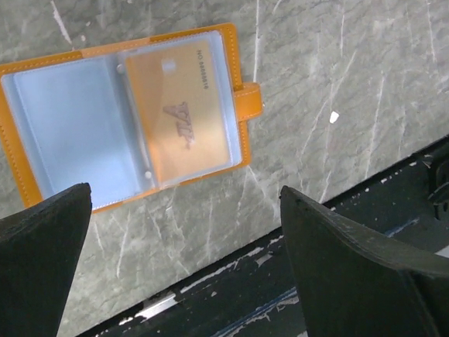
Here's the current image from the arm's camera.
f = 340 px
For a two-finger grasp, how wide is the card holder at (120,115)? No need to be exact. 101 millimetres.
I'm wondering whether the tan credit card is less wide than 100 millimetres. Yes.
Which has the bigger maximum extent, the tan credit card or the card holder at (120,115)? The card holder.
